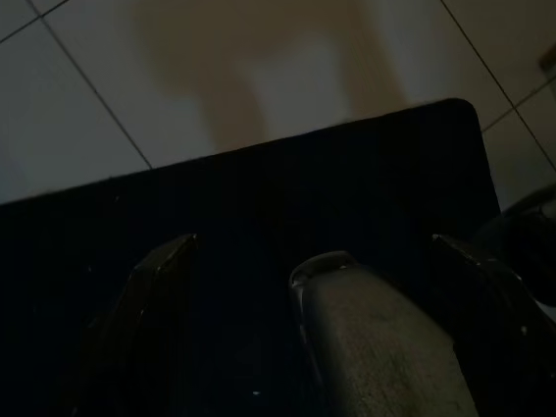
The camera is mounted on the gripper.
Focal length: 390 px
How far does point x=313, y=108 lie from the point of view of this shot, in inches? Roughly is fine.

Looks like 28 inches.

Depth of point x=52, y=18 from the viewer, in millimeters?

It's 671 millimeters away.

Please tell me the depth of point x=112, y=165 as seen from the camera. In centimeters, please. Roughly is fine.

That's 68 centimeters.

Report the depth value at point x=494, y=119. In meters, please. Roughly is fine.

0.72 meters or so.

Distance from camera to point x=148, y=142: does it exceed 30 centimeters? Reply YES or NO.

YES.

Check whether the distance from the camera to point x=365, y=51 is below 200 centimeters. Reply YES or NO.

YES.

